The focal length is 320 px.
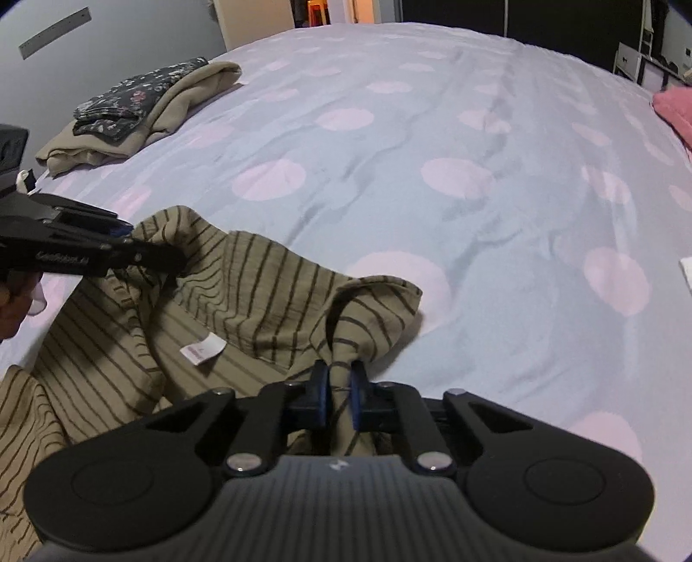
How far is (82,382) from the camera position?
6.03 inches

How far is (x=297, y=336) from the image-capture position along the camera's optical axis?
16.9 cm

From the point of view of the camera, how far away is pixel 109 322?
0.583ft

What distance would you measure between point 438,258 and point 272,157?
0.22 metres

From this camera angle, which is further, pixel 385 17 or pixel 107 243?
pixel 385 17

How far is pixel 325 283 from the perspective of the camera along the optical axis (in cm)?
17.5

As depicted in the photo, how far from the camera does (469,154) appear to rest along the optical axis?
306mm

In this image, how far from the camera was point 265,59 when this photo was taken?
0.72m

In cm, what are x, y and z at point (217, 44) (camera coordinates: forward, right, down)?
(162.4, -87.6, -170.6)

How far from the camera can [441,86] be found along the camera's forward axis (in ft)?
1.46

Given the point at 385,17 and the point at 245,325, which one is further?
the point at 385,17

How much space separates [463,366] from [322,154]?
25.8 cm

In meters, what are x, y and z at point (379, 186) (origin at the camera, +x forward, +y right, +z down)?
(0.280, 0.031, -0.094)

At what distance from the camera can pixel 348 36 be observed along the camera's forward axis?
0.81 m

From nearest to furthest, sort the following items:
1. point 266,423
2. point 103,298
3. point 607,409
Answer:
point 266,423
point 607,409
point 103,298

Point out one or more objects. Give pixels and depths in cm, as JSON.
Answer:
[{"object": "white label", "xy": [203, 349], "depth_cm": 18.8}]

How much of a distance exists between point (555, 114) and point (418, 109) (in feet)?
0.78

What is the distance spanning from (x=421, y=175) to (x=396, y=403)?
0.25 metres
